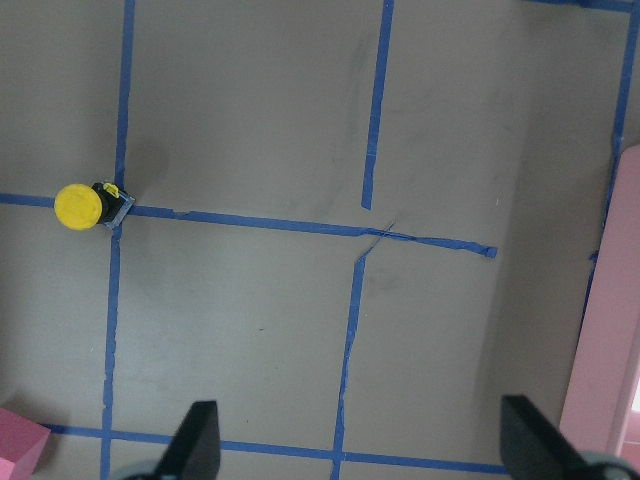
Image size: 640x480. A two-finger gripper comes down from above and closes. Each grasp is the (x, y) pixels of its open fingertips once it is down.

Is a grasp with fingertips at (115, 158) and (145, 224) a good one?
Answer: No

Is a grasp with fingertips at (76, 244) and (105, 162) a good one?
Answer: Yes

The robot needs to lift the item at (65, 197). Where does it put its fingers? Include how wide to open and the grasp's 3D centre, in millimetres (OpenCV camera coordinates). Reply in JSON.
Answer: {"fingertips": [[89, 172], [100, 239]], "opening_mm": 59, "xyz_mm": [-198, -31, 407]}

